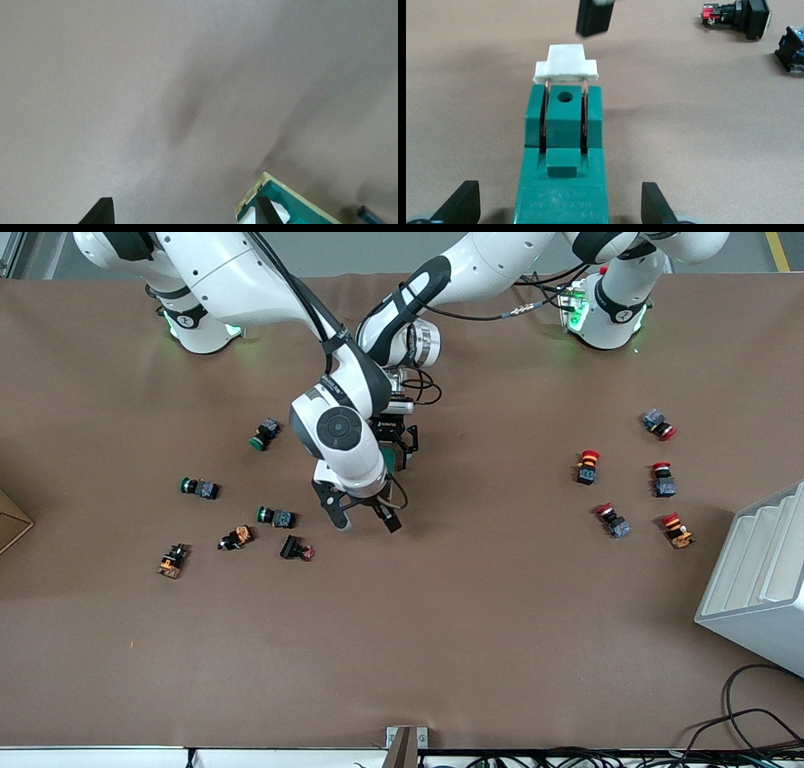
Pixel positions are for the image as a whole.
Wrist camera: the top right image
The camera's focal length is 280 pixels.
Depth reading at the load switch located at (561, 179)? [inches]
~5.4 inches
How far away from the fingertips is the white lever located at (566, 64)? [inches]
~3.2 inches
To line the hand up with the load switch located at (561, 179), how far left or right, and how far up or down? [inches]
0.1 inches to the right / 0.8 inches up
